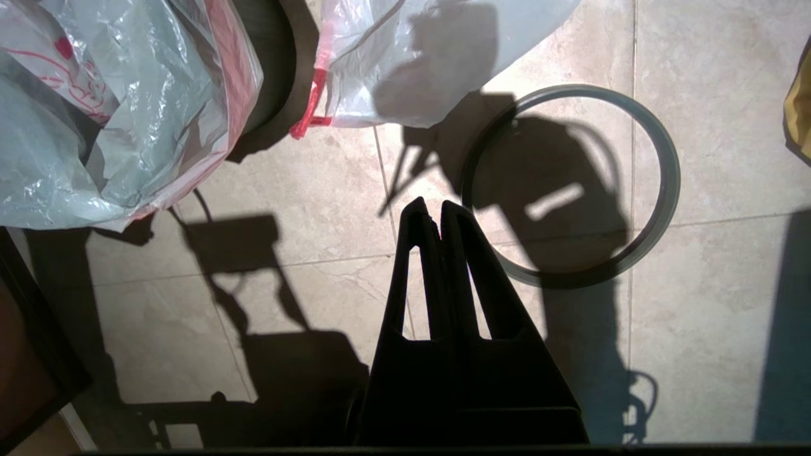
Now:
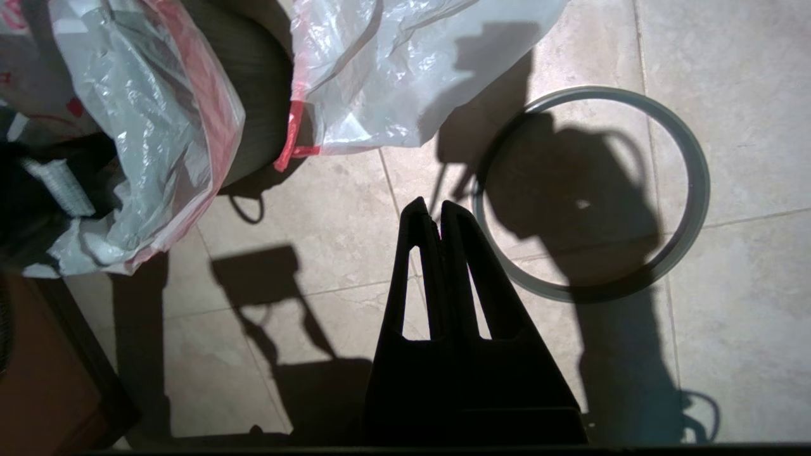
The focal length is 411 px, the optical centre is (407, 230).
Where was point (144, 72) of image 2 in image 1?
[169, 20]
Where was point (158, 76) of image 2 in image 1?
[182, 26]
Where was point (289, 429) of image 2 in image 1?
[253, 398]
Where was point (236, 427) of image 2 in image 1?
[198, 394]
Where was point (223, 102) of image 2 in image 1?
[243, 62]
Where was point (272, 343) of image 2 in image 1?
[243, 312]
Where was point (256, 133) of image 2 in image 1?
hidden
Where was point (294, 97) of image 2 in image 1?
[318, 65]
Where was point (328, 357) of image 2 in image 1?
[301, 329]
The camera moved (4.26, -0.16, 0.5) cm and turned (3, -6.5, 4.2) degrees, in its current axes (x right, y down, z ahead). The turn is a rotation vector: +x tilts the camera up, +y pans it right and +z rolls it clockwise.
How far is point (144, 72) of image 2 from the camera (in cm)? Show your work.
Same point in image 1: (169, 20)
Lens distortion: small
Corrected for the turn = (169, 20) rotated by (-3, 6.5, -4.2) degrees = (220, 72)
Parallax in x = 220 − 144 = 76 px
Pixels from centre = 220 − 407 = -187 px
Depth = (focal length × move right − pixels from centre × move ahead) / parallax = (411 × 4.26 − (-187) × 0.5) / 76 = (1750.86 − (-93.5)) / 76 = 1844.36 / 76 = 24.3 cm
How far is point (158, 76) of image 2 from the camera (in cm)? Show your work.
Same point in image 1: (182, 26)
Lens distortion: small
Corrected for the turn = (182, 26) rotated by (-3, 6.5, -4.2) degrees = (231, 76)
Parallax in x = 231 − 158 = 73 px
Pixels from centre = 231 − 407 = -176 px
Depth = (focal length × move right − pixels from centre × move ahead) / parallax = (411 × 4.26 − (-176) × 0.5) / 73 = (1750.86 − (-88)) / 73 = 1838.86 / 73 = 25.2 cm
